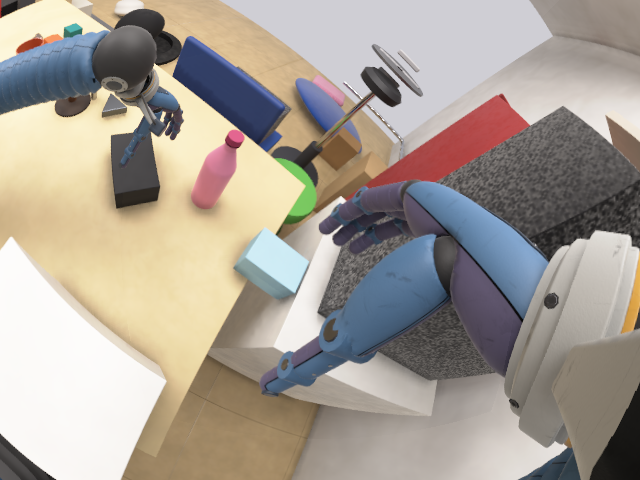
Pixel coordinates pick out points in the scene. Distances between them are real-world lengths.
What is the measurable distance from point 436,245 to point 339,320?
1.98 inches

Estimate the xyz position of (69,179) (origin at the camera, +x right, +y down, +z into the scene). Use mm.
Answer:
(-545, -132, 347)

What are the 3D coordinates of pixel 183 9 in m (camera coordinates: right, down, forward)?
(-1.711, -2.889, 1.894)

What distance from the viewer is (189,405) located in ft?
2.958

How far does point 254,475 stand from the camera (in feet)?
2.918

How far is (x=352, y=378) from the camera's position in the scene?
0.525 m

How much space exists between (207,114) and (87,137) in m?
0.366

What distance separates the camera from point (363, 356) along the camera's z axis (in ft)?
0.329

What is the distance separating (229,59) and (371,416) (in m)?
3.109

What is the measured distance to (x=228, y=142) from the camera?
399mm

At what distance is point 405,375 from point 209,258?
24.19 inches

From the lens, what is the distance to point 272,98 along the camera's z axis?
0.662 m

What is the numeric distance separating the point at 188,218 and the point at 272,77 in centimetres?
249.4

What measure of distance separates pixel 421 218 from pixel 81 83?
1.224 feet

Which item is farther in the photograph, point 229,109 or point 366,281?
point 229,109

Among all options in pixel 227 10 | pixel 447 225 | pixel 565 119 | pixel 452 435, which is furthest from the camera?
pixel 227 10

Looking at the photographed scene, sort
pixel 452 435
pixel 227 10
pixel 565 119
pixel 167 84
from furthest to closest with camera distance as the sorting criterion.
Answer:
pixel 227 10, pixel 452 435, pixel 167 84, pixel 565 119

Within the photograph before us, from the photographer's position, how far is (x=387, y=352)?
592 mm

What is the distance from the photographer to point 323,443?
1.061 metres

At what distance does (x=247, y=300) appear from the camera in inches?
32.41

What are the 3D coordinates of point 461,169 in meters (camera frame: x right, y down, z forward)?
(0.283, -0.141, 0.439)

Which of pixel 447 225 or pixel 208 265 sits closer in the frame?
pixel 447 225

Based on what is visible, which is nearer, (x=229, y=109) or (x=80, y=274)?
(x=80, y=274)
